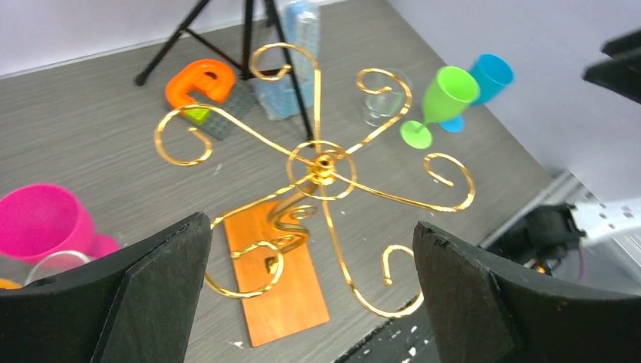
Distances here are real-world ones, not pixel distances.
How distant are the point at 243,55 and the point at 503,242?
2.048ft

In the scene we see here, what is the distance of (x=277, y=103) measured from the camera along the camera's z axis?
65.6 cm

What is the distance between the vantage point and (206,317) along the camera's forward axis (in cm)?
49.0

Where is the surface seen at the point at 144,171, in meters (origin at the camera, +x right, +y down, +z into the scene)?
(-0.303, -0.018, 0.569)

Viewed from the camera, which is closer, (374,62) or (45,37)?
(45,37)

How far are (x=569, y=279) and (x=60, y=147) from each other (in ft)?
3.221

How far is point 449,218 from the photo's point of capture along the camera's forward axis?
0.677m

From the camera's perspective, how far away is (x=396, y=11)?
0.963 meters

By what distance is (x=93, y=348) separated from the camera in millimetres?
71

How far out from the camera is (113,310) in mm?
77

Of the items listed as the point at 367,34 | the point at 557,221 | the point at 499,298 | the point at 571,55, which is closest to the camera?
the point at 499,298

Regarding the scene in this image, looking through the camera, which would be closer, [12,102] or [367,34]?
[12,102]

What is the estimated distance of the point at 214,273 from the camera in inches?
20.48

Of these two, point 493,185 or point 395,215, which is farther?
point 493,185

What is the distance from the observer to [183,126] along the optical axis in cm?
62.7

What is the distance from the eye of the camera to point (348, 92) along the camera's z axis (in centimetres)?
76.8

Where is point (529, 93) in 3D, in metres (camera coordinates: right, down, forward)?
(0.507, -0.213, 0.805)

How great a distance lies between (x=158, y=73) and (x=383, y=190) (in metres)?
0.509

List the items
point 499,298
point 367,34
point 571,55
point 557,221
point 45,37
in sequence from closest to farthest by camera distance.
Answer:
point 499,298, point 557,221, point 45,37, point 571,55, point 367,34

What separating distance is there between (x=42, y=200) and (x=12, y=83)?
36.9 centimetres

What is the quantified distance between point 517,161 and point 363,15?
1.818 ft

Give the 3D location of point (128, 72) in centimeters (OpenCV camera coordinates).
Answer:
(-37.9, -21.4, 65.3)

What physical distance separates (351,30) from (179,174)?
0.585m
